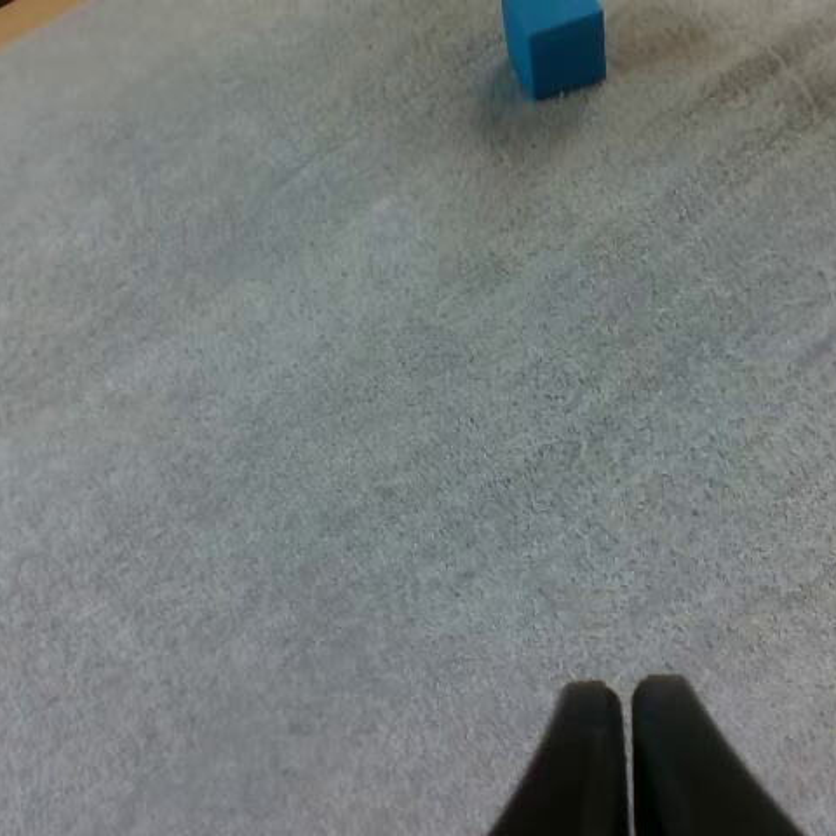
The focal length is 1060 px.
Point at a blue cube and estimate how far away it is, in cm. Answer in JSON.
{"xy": [554, 46], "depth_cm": 50.4}
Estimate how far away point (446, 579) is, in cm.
39.6
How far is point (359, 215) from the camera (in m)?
0.495
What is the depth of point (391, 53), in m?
0.554
